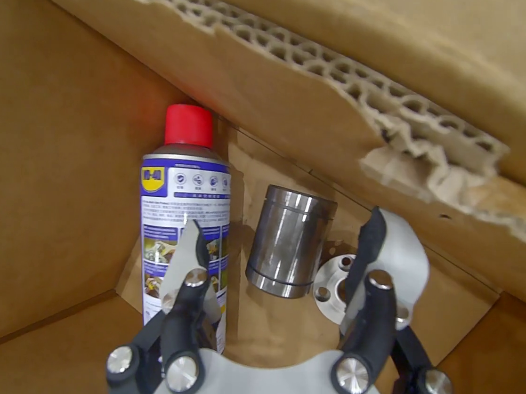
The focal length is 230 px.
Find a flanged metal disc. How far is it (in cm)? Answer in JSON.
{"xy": [329, 287], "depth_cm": 16.5}
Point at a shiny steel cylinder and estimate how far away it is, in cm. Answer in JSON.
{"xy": [289, 241], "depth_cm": 14.2}
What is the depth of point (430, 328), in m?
0.174
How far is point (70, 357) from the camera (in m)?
0.176
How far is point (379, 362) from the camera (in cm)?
6.1
